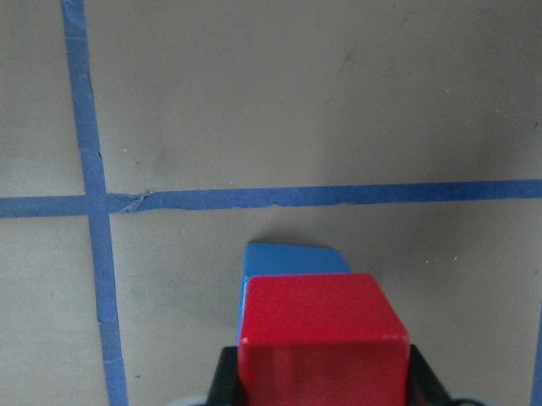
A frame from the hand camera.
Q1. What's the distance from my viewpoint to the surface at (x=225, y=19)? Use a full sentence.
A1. The depth of the surface at (x=225, y=19) is 203 millimeters.

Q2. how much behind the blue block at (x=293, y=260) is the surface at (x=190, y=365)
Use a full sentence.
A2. The surface at (x=190, y=365) is farther from the camera than the blue block at (x=293, y=260) by 33 millimeters.

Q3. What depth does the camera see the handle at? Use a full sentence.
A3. I'd need a view that shows the handle, and this one doesn't.

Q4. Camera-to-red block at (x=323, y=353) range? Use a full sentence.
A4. In this image, the depth of the red block at (x=323, y=353) is roughly 124 millimeters.

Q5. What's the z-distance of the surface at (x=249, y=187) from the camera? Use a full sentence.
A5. The camera depth at the surface at (x=249, y=187) is 218 millimeters.

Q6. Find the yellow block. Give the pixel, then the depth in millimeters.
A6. I don't see a yellow block.

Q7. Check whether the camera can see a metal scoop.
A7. No

